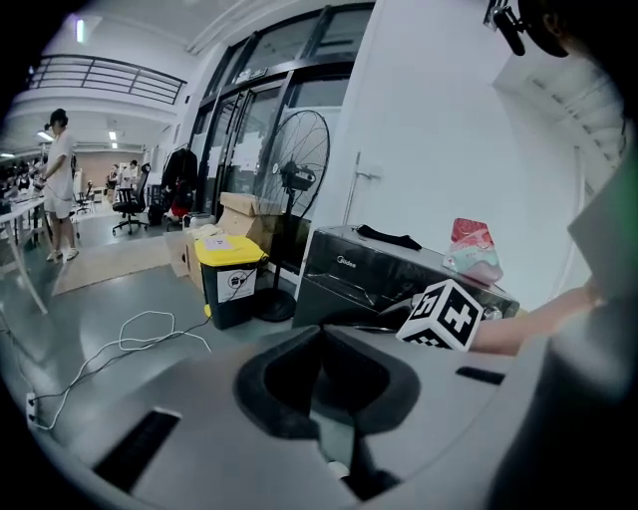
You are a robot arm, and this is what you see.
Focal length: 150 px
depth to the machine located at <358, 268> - 33.7 cm
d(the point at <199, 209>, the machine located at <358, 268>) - 330.1 cm
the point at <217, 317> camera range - 81.0 cm
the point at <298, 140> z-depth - 143.1 cm
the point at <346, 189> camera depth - 103.7 cm
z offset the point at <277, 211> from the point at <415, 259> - 111.6 cm
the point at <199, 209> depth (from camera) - 239.4 cm
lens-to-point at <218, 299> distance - 76.1 cm
